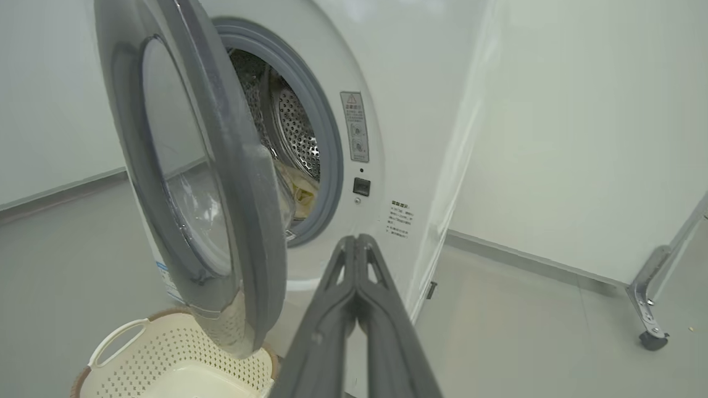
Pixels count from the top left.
Query: How far does the camera sit from the spot at (563,339)?
Result: Approx. 785 millimeters
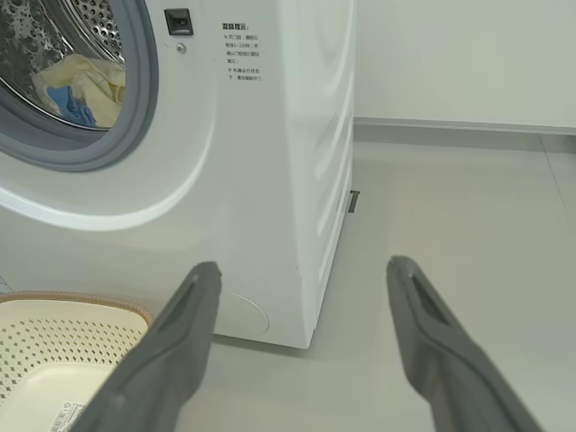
Query: How far does the camera sit from the spot at (111,97)?
Result: Approx. 589 millimeters
